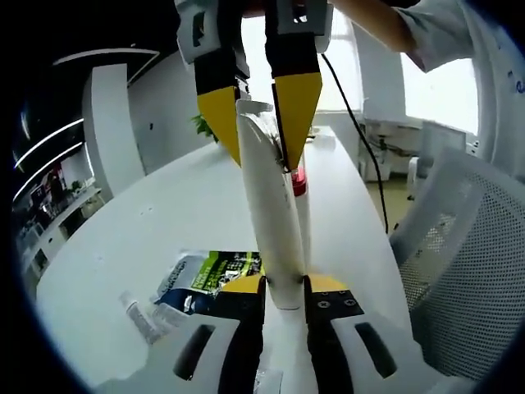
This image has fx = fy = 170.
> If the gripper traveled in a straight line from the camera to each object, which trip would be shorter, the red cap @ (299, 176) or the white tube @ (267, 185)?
the white tube
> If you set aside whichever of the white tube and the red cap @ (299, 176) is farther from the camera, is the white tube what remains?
yes
